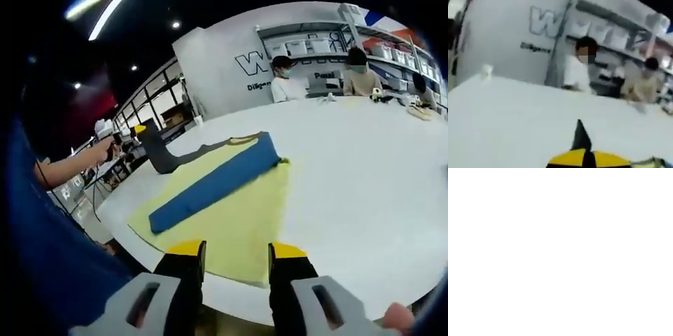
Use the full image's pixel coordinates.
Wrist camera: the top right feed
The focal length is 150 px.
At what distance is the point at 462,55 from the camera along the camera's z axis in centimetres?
218.3

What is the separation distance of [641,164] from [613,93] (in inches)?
79.44

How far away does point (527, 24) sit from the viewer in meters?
2.416

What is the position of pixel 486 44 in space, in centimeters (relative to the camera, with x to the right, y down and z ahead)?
(-131.3, -66.9, 229.5)

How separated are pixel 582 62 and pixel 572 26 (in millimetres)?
717

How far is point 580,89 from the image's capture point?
1.556 metres

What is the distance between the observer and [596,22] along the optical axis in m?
2.604

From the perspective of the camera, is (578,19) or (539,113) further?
(578,19)

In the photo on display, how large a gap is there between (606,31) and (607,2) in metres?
0.957

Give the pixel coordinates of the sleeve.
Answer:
(581, 135)

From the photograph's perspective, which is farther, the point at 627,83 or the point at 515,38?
the point at 515,38

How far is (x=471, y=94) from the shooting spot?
1.876 ft

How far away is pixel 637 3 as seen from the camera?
2.660 meters

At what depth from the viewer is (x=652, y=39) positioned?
2212 millimetres

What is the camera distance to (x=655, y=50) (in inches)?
113.42

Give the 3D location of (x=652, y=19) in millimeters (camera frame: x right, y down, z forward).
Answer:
(1788, -1345, 2345)

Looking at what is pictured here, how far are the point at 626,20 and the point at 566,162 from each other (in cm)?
263.2

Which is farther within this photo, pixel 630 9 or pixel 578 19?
pixel 630 9
